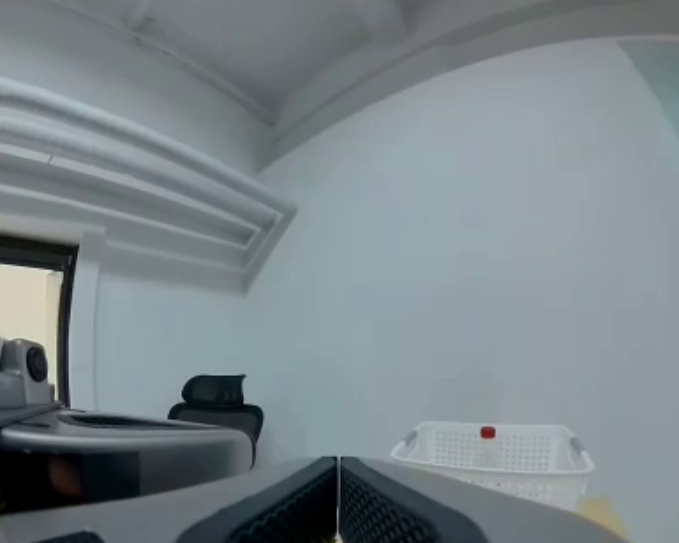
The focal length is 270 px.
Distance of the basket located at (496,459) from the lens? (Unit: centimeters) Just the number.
49.2
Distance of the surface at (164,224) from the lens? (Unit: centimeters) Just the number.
141.9
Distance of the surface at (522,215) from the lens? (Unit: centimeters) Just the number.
93.6
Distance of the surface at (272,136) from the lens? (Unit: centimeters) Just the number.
221.5
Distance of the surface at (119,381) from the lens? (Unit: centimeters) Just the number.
104.0
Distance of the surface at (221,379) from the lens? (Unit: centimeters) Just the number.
114.1
